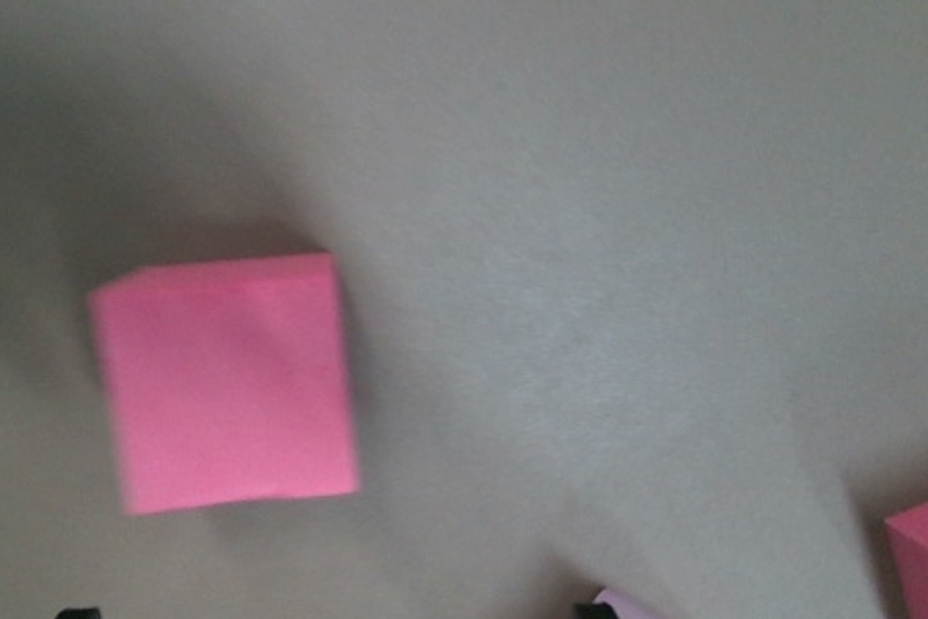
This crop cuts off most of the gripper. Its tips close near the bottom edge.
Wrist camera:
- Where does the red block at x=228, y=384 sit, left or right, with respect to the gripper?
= left
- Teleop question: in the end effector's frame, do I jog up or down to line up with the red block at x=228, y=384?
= up
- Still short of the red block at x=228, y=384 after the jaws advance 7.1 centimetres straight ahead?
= no
